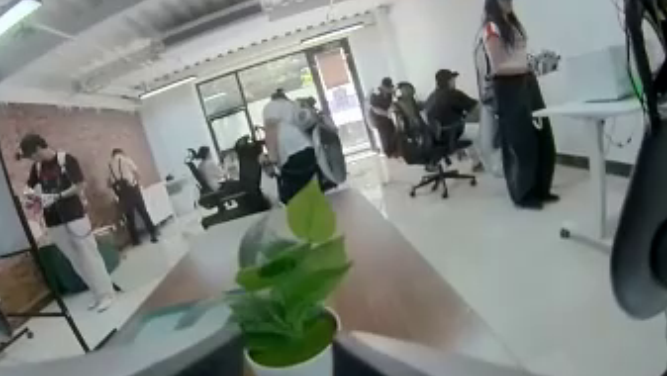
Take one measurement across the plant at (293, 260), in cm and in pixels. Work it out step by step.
Physical size ≈ 17.7 cm
Edge pixels: (268, 364), (313, 181)
Apparent size = sqrt((313 - 268)^2 + (364 - 181)^2) = 188 px
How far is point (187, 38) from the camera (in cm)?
375.0
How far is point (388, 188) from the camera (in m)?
3.51
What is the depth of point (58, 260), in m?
2.88
